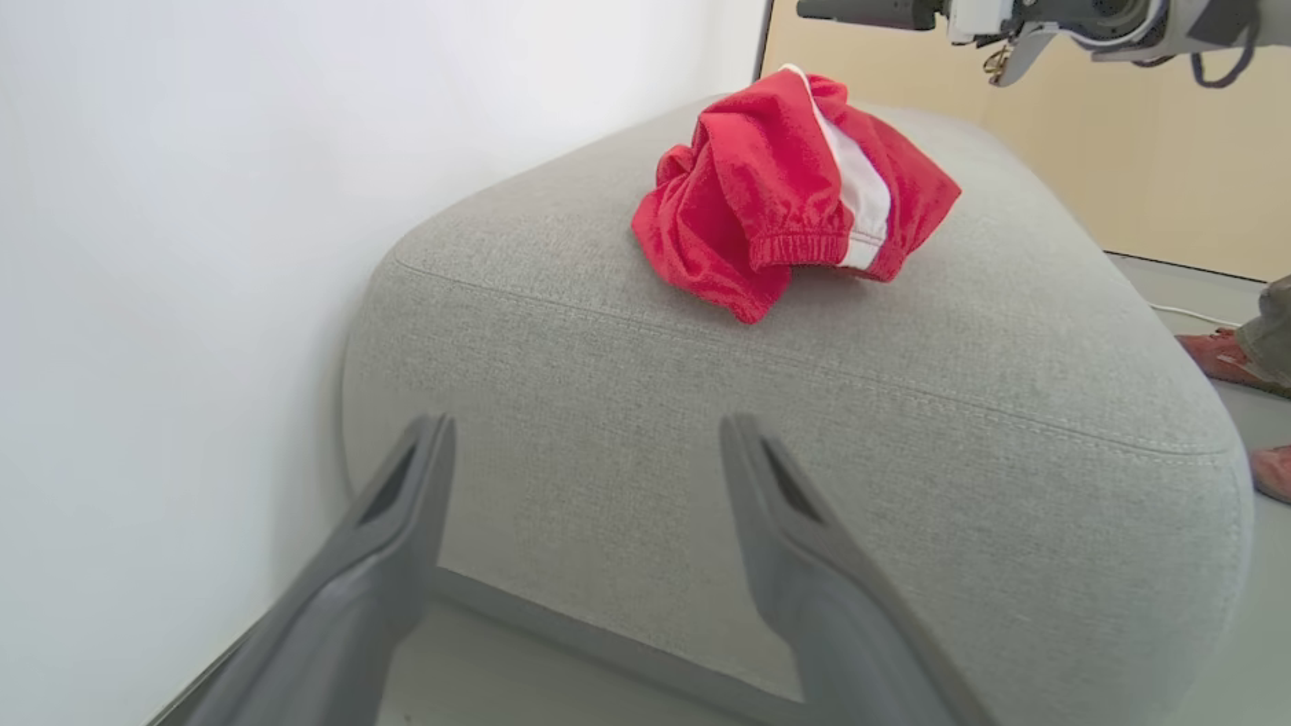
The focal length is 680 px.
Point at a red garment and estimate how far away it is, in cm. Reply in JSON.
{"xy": [800, 187], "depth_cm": 33.6}
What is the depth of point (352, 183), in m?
0.481
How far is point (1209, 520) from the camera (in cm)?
31.9
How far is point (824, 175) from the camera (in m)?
0.334
